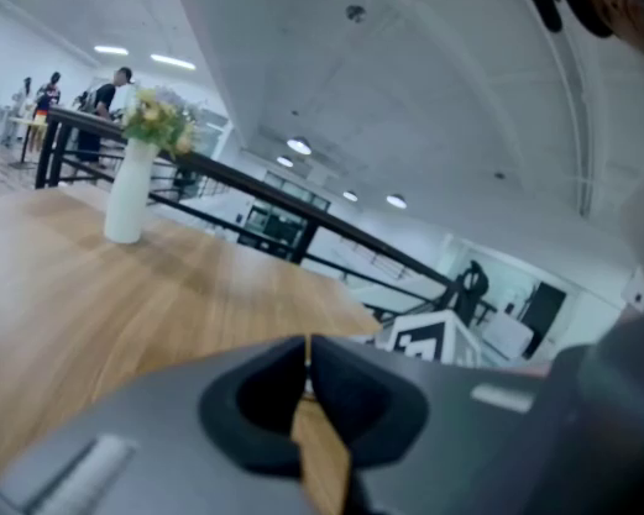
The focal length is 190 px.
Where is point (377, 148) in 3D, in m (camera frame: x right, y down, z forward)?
(1.435, -2.692, 4.141)

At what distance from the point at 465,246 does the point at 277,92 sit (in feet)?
21.447

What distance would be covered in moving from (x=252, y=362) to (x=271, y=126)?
19.725ft

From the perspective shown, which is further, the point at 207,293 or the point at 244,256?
the point at 244,256

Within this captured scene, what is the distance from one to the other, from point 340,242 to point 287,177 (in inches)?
121.19

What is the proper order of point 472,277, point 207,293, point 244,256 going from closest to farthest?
point 207,293
point 244,256
point 472,277

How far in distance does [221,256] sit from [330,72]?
11.899ft

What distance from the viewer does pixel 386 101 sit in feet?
8.655

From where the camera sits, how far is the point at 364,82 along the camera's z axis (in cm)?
235.3

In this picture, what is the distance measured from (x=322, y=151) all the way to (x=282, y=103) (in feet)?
6.413

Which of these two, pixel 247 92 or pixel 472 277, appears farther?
pixel 247 92

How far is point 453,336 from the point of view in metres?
0.125

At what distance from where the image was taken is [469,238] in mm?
5108

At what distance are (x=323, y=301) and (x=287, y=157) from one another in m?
6.080

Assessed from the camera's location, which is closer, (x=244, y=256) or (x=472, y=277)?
(x=244, y=256)

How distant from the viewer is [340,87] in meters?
2.603

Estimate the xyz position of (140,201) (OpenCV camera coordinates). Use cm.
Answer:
(-40.7, -11.9, 29.6)

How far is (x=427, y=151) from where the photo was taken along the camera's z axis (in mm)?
3482

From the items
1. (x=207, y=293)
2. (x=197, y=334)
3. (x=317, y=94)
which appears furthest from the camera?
(x=317, y=94)

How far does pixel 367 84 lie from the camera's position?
7.831 feet

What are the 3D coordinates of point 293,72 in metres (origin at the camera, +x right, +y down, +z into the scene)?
(-0.445, -3.335, 2.408)

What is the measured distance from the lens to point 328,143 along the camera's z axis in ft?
15.375

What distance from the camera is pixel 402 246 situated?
6070 mm
